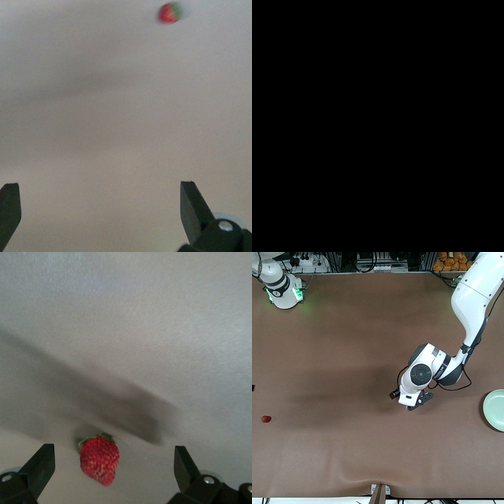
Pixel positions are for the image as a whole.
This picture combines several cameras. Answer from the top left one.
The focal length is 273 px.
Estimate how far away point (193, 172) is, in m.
0.55
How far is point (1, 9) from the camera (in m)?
0.47
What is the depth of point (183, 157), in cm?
54.2
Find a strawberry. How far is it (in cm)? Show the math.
Position in the image: (170, 11)
Opposite edges: (158, 12), (182, 12)
Apparent size = 182 - 158 = 24 px
True size ≈ 4.0 cm
Distance = focal length × true size / apparent size = 273 × 4.0 / 24 = 45.5 cm
